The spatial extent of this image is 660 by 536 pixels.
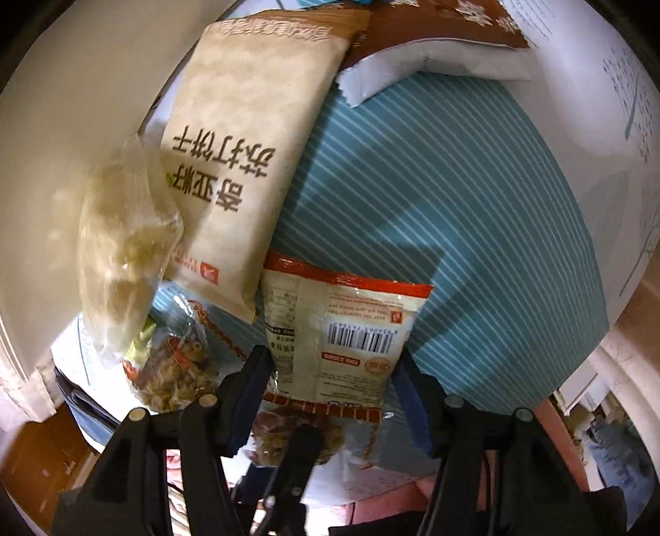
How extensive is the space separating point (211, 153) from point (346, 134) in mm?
51

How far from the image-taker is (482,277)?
10.3cm

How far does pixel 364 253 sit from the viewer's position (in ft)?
0.338

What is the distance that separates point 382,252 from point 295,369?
0.211 ft

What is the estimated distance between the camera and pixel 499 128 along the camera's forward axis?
0.078 m

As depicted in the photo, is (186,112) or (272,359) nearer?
(186,112)

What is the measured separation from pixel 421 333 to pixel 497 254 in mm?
53

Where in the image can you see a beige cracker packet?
(242, 163)

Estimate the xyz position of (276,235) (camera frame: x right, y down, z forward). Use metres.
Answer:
(-0.022, -0.013, 0.103)

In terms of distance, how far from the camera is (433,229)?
0.319ft

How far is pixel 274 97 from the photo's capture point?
7.3 centimetres

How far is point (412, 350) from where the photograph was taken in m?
0.121

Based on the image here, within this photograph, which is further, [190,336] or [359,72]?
[190,336]

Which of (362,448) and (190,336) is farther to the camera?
(362,448)

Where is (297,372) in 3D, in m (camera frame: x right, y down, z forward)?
(-0.015, 0.048, 0.110)

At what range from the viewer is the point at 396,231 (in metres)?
0.099

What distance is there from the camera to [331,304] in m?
0.097

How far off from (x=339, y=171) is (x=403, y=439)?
183 millimetres
